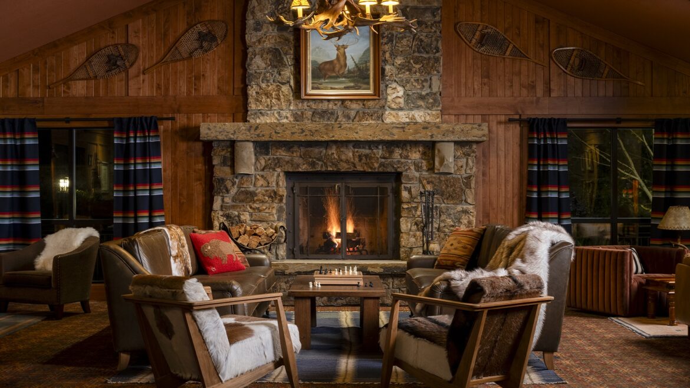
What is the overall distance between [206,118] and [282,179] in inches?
45.2

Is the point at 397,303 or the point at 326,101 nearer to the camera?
the point at 397,303

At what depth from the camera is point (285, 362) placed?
11.2ft

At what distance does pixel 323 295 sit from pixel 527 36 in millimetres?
4140

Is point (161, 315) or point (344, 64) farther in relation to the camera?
point (344, 64)

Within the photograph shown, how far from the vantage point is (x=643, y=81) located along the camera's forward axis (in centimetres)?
682

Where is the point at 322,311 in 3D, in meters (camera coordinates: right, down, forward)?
(-0.23, 1.20, 6.16)

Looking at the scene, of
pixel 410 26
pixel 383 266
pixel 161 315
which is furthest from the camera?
pixel 383 266

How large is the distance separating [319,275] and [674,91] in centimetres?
474

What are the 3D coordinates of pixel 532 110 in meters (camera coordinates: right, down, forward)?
(2.15, -0.95, 6.84)

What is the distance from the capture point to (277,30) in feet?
22.1

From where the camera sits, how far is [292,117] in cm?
673

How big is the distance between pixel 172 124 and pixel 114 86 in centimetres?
81

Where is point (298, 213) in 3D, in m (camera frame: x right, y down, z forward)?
(-0.53, 0.22, 6.88)

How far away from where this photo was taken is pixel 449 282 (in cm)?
345

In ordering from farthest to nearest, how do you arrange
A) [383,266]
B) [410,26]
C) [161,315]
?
[383,266], [410,26], [161,315]

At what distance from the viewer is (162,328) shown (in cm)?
314

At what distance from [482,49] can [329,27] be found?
3222mm

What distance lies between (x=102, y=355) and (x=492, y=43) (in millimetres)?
5155

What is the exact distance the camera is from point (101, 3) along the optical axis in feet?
21.3

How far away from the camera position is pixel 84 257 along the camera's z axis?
5797 mm

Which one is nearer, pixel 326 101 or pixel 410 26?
pixel 410 26

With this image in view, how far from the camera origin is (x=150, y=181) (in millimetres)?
6762
